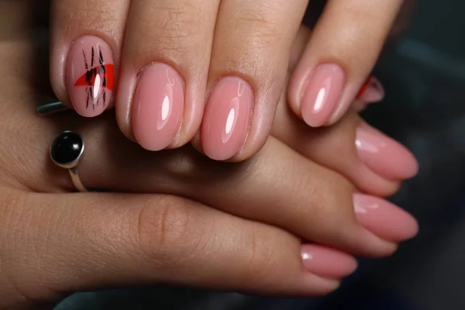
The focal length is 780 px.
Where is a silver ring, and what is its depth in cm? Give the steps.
Pixel: (65, 146)
Edges: (49, 103), (81, 191)
Apparent size = sqrt((81 - 49)^2 + (191 - 103)^2) = 94 px
Actual size ≈ 1.8 cm
Depth = focal length * actual size / apparent size = 780 * 1.8 / 94 = 14.9 cm
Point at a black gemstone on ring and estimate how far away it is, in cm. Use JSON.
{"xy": [67, 148], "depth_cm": 14.6}
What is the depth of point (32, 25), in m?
0.16
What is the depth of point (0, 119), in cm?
15.1
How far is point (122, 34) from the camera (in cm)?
13.8
